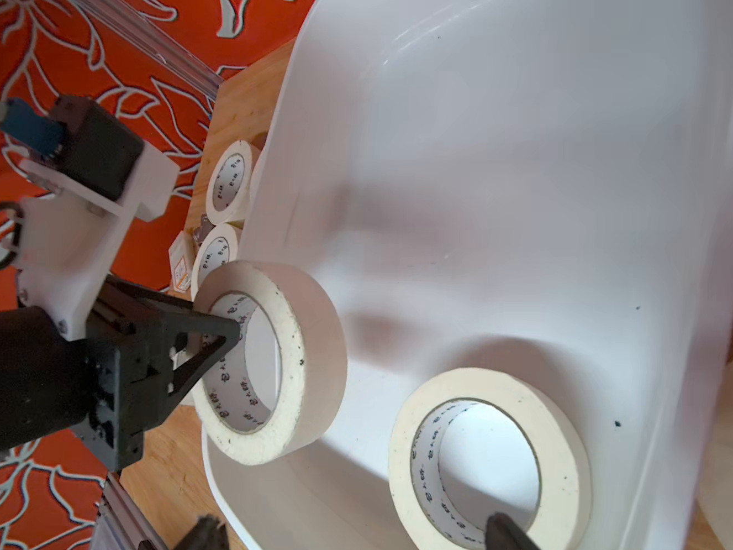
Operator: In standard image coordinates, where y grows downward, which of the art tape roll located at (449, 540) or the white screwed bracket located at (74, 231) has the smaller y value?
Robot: The white screwed bracket.
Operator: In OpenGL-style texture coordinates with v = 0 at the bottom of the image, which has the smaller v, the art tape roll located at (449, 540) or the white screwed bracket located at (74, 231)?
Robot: The art tape roll.
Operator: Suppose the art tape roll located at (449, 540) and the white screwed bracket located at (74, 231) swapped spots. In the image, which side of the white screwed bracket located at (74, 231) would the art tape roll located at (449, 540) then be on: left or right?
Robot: Left.
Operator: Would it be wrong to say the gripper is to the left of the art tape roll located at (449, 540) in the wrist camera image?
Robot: No.
